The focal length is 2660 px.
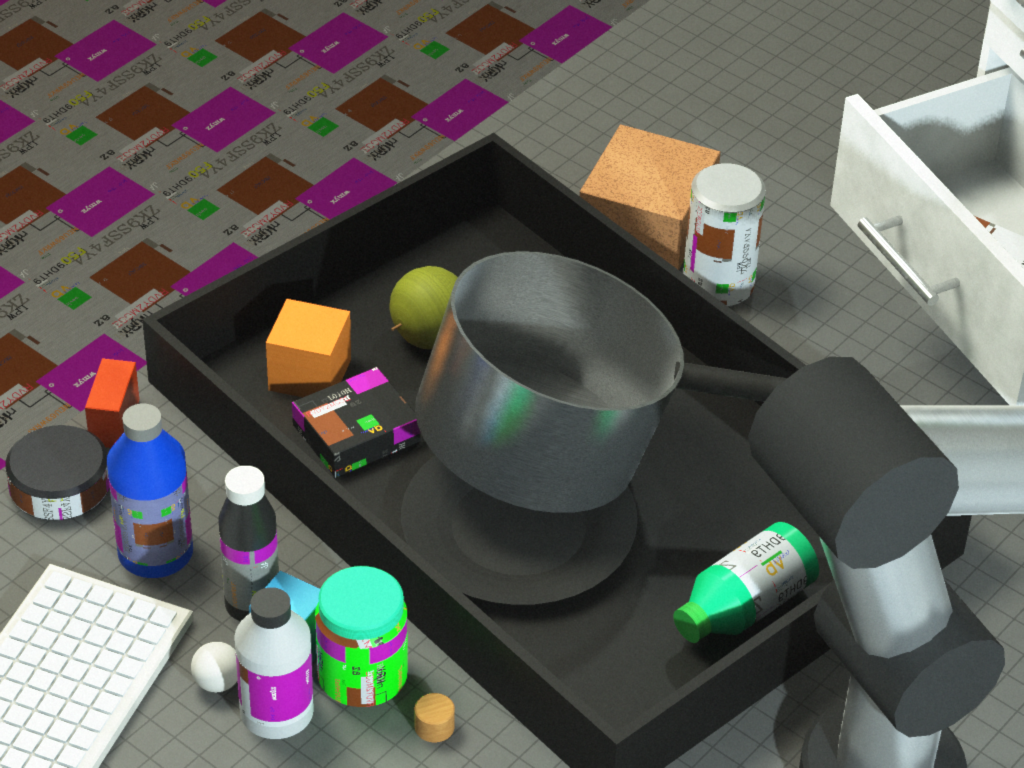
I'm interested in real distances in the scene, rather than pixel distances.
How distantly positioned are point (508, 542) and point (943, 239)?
0.43 metres

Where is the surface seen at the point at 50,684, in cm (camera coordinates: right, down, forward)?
(-36.0, 23.4, 207.3)

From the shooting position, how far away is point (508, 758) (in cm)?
205.3

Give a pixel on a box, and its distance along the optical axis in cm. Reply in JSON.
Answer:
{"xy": [111, 399], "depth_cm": 225.5}

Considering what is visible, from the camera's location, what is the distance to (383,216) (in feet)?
7.95

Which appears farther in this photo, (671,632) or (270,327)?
(270,327)

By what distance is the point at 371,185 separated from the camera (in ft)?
11.37

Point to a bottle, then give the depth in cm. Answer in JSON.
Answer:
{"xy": [149, 496], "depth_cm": 210.8}

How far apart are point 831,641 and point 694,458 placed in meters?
0.38

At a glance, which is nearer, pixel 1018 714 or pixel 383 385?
pixel 1018 714

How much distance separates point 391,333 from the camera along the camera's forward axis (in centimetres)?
238.6

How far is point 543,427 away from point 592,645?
18.1cm

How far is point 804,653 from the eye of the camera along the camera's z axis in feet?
6.92

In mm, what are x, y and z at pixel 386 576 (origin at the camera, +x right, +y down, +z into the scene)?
(-97, 149, 2054)

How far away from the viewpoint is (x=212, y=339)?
235.3 centimetres

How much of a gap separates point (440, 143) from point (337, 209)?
0.622 ft

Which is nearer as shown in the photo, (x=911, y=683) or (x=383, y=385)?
(x=911, y=683)

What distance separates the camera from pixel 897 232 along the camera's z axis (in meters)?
2.22

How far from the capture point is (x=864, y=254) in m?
2.48
